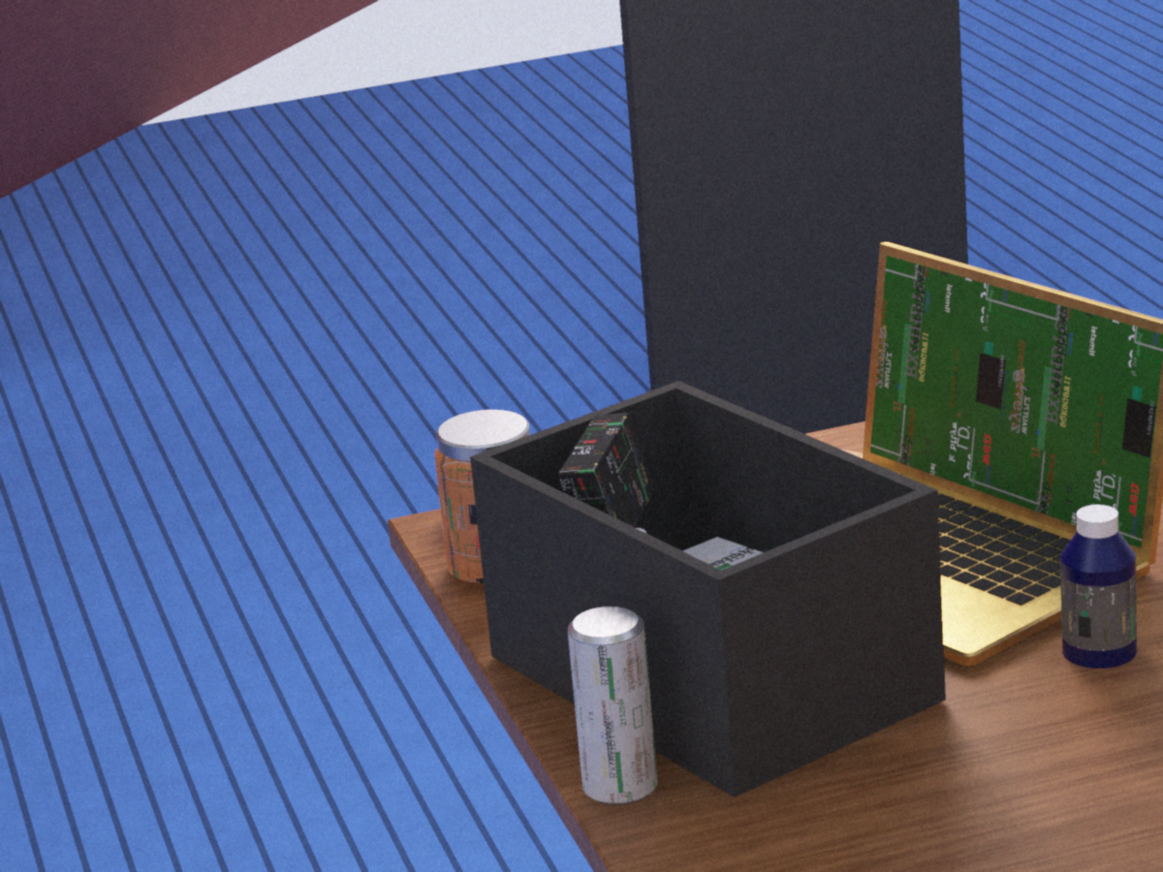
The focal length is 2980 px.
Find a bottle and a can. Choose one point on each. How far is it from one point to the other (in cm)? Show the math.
Bottle: at (1098, 592), depth ~ 219.5 cm
Can: at (612, 705), depth ~ 205.9 cm
Offset in the image plane ~ 36.6 cm
Depth offset = 219.5 - 205.9 = 13.6 cm
Straight-line distance = sqrt(offset in the image plane**2 + depth offset**2) = sqrt(36.6**2 + 13.6**2) = 39.0 cm
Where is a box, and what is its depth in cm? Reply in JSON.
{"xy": [609, 469], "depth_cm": 222.3}
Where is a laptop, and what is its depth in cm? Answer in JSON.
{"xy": [1012, 431], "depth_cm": 243.3}
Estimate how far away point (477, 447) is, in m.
2.383
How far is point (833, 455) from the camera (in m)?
2.195
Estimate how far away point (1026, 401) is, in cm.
241.6
